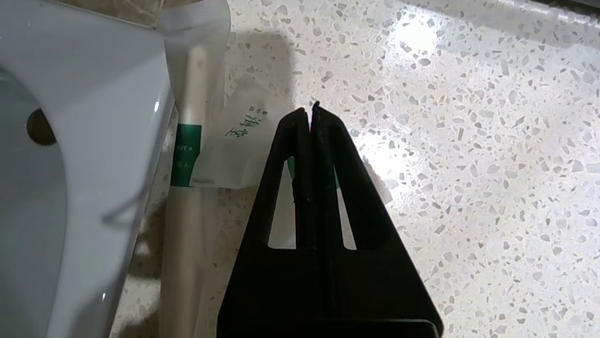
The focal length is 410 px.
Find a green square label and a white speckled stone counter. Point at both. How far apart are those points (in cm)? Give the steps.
Green square label: pixel (189, 150), depth ≈ 18.3 cm
White speckled stone counter: pixel (503, 162), depth ≈ 20.0 cm
Difference in the image plane ≈ 15.0 cm
Depth difference = 20.0 - 18.3 = 1.7 cm
Total distance = sqrt(difference in the image plane^2 + depth difference^2) = sqrt(15.0^2 + 1.7^2) = 15.1 cm
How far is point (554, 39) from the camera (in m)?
0.197
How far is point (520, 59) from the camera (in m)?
0.199
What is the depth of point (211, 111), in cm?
18.9
